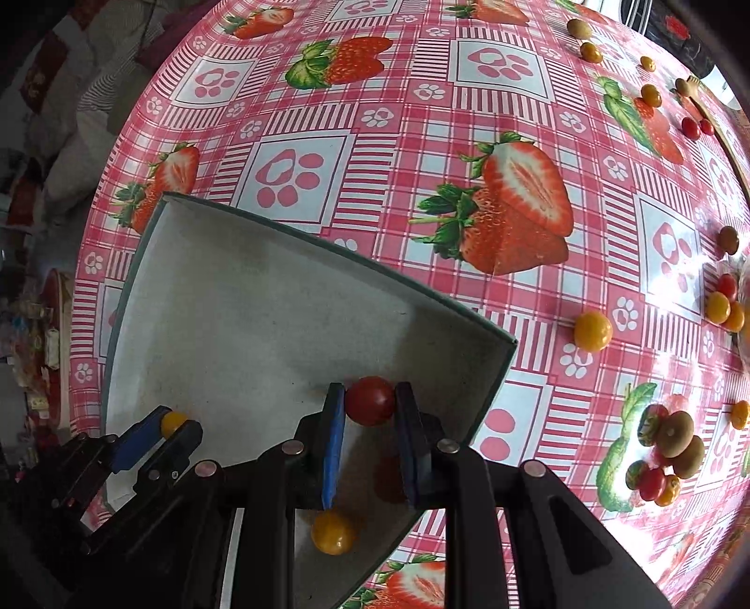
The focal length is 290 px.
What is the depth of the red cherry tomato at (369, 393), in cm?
12.2
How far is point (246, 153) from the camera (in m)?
0.169
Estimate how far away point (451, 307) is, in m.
0.098
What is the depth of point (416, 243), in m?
0.138
